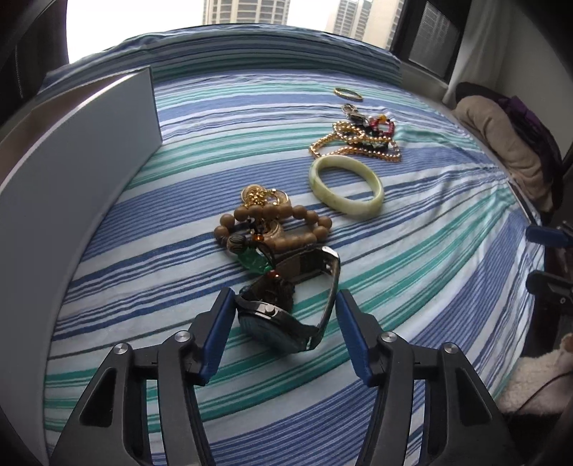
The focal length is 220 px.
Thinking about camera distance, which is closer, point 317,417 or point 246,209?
point 317,417

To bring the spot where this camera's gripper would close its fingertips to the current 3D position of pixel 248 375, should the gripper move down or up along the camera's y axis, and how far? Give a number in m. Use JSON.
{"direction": "down", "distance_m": 0.043}

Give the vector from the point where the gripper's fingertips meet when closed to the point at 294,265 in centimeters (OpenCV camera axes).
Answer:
(0.6, -1.7, 1.1)

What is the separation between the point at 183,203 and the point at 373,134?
0.277 m

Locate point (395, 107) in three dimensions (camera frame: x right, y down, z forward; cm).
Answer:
(26.2, -30.8, 41.3)

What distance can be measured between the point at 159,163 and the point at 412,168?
12.18 inches

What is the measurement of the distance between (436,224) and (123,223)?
0.303 meters

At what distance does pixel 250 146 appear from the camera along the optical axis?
22.6 cm

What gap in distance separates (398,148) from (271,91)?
0.245 metres

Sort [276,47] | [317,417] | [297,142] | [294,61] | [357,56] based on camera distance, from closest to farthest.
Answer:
[317,417] → [297,142] → [276,47] → [294,61] → [357,56]

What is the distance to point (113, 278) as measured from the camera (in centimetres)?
12.2

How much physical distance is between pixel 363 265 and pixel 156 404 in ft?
0.561

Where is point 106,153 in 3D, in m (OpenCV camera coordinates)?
(-0.149, -0.070, 0.130)

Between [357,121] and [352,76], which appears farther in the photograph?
[352,76]

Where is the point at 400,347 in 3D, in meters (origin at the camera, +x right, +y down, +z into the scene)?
(0.044, 0.042, 0.069)

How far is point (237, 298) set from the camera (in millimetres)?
110

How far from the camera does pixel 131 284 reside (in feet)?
0.406

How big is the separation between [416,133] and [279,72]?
34.8cm

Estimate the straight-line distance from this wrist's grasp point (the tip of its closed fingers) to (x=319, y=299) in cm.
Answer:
2.5

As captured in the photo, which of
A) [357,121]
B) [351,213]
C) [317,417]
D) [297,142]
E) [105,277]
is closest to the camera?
[317,417]

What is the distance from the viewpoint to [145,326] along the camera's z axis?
4.36 inches

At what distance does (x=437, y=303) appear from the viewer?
0.146 m

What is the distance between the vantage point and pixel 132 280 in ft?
0.412

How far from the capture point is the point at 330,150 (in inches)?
9.56

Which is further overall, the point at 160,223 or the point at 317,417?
the point at 160,223

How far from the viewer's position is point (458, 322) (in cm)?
13.7

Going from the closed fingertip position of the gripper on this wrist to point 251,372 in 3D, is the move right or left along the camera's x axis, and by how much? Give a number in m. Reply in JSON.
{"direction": "left", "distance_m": 0.019}
